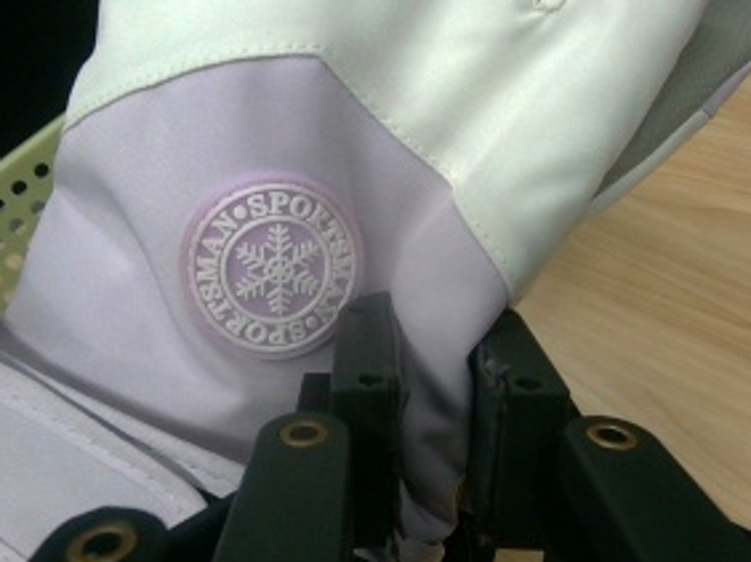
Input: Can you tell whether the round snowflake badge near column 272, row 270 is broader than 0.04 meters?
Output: No.
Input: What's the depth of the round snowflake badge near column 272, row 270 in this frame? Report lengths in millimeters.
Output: Roughly 88 millimeters.
